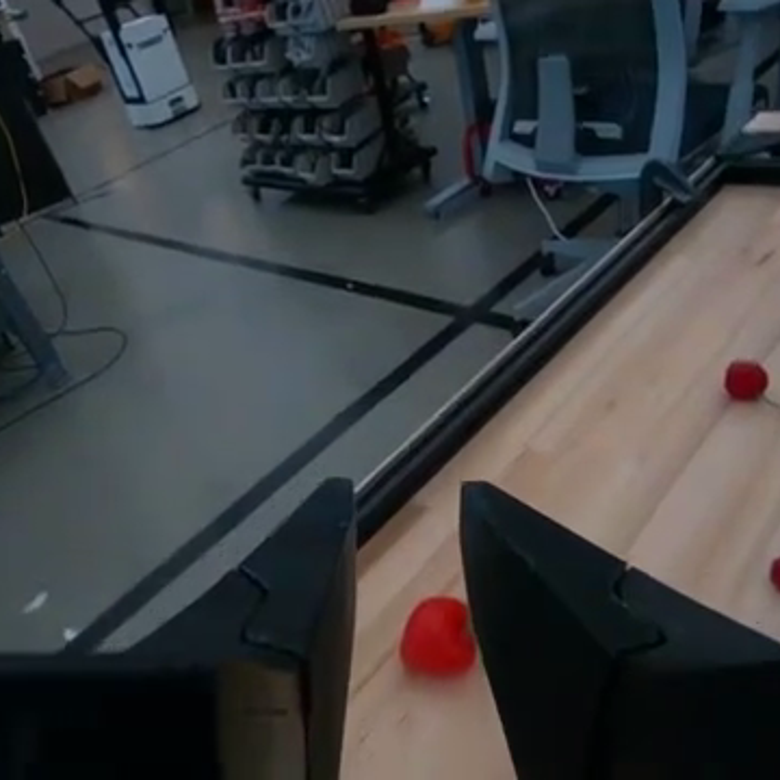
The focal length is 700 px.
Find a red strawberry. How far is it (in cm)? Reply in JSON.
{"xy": [438, 635], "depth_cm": 34.1}
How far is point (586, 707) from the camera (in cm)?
6.5
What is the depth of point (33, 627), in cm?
167.0
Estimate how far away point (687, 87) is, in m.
1.478
